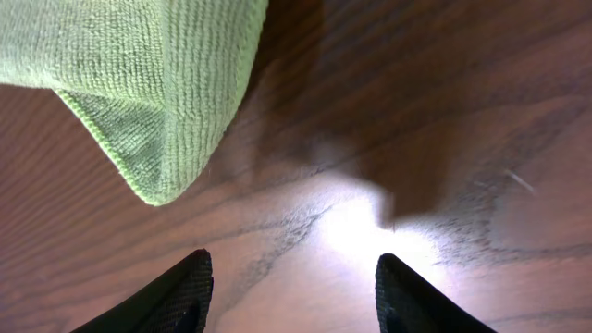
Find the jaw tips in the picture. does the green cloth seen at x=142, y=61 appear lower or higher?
higher
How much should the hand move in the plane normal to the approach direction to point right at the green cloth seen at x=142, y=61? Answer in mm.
left 52 millimeters / up 61 millimeters
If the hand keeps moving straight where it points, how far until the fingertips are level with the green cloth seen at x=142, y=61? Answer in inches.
about 1.4 inches
